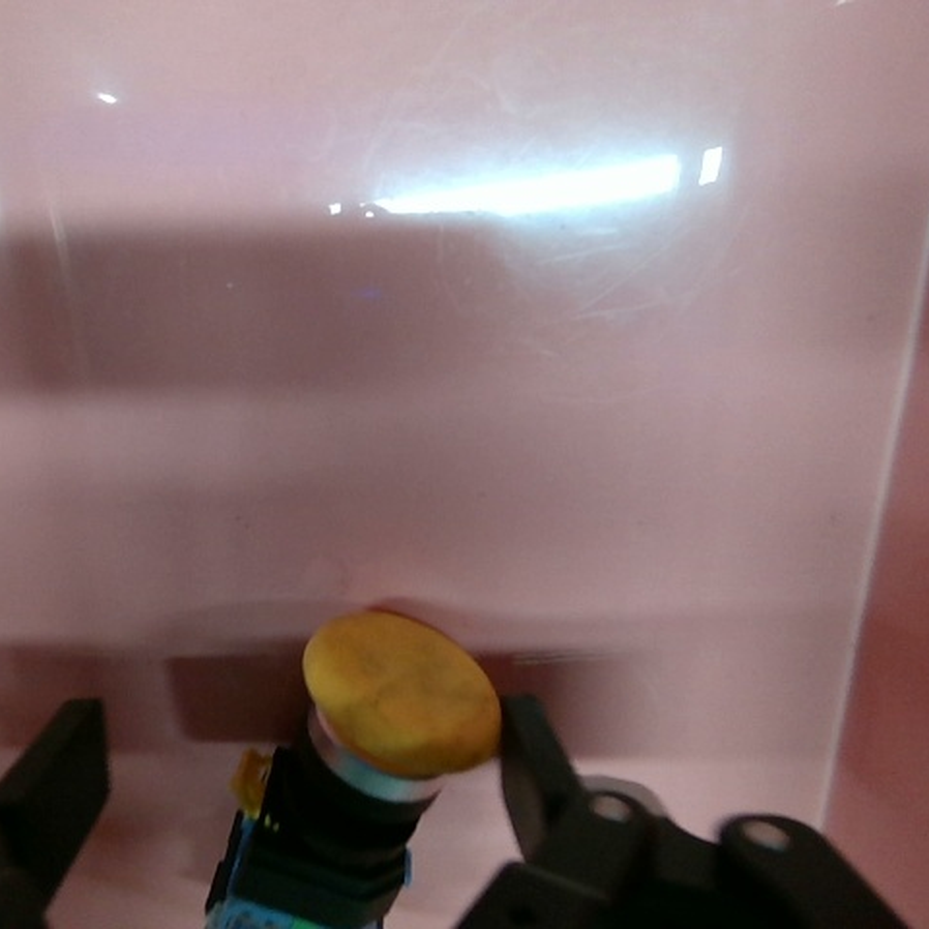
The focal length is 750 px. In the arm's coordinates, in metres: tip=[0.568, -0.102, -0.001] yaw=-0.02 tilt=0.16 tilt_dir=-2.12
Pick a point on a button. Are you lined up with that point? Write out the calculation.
Button: at (399, 695)
Spot straight below the gripper: (305, 740)
Offset right in the image ~ 0.021 m
Offset up in the image ~ 0.020 m
Image right, in the arm's axes = (cos(yaw), sin(yaw)) = (cos(-0.02), sin(-0.02)) = (1.000, -0.020)
Image up, in the arm's axes = (-sin(yaw), cos(yaw)) = (0.020, 1.000)
Move = offset right * image right + offset up * image up = 0.021 * (1.000, -0.020) + 0.020 * (0.020, 1.000) = (0.021, 0.020) m
New position = tip + move = (0.568, -0.102) + (0.021, 0.020) = (0.589, -0.082) m
Distance to move = sqrt(0.021**2 + 0.020**2) = 0.029 m
Lined up (within 0.02 m)? 0.029 >= 0.02, so no
